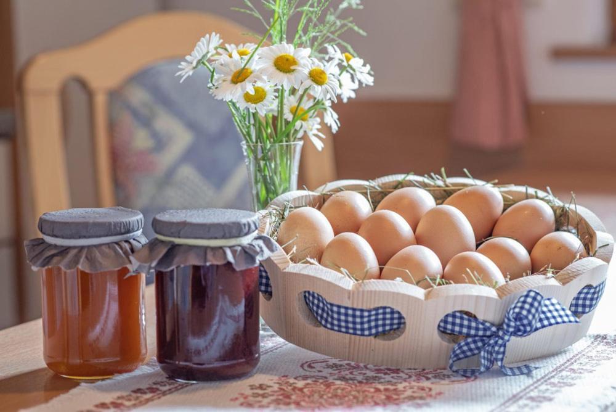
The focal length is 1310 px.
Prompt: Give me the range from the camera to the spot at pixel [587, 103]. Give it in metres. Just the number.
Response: 2.42

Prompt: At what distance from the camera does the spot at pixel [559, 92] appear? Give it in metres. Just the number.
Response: 2.45

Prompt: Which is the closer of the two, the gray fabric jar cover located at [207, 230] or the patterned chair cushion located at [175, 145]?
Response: gray fabric jar cover

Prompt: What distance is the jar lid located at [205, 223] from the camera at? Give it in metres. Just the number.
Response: 0.96

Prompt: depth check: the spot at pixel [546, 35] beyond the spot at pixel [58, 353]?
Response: Yes.

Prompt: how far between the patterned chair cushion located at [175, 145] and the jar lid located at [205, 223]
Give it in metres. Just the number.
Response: 0.83

